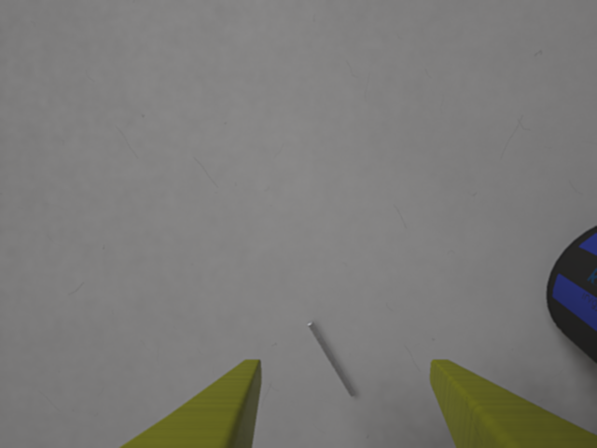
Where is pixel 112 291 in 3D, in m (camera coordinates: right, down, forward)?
(-0.098, 0.036, 0.184)

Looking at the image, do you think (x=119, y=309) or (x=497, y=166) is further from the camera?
(x=119, y=309)

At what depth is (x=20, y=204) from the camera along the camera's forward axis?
0.17 meters

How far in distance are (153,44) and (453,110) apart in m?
0.13

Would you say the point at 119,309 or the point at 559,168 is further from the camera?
the point at 119,309

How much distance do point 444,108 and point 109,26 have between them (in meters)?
0.15

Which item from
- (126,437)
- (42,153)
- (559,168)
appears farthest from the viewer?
(126,437)

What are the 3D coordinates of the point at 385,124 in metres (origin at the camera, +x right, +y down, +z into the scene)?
(0.037, -0.042, 0.148)

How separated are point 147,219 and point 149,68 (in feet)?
0.23

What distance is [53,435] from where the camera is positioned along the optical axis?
216mm

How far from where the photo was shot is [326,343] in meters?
0.18

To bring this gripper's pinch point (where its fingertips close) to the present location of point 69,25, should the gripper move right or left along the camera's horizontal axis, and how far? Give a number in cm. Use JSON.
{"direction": "left", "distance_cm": 11.2}

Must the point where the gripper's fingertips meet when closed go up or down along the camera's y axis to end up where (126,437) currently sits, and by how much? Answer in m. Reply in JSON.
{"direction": "down", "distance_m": 0.088}

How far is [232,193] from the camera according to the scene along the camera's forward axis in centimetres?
16.3

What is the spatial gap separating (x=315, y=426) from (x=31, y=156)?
203 mm

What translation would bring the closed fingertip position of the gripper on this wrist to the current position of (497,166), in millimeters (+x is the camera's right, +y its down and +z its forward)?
(72, -66, 49)

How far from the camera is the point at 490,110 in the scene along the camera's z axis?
0.14 meters

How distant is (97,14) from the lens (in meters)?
0.15

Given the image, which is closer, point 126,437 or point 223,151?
point 223,151

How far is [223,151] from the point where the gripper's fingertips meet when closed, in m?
0.11

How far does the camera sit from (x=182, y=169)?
0.16 metres

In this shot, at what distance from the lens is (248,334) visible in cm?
18.3

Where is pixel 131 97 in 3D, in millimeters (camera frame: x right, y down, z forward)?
(-75, -57, 155)

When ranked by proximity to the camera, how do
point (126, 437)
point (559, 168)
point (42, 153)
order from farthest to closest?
point (126, 437), point (42, 153), point (559, 168)

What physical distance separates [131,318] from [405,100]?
0.572 feet

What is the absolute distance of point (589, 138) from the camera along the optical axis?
14.2cm

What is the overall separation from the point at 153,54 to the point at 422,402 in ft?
0.70
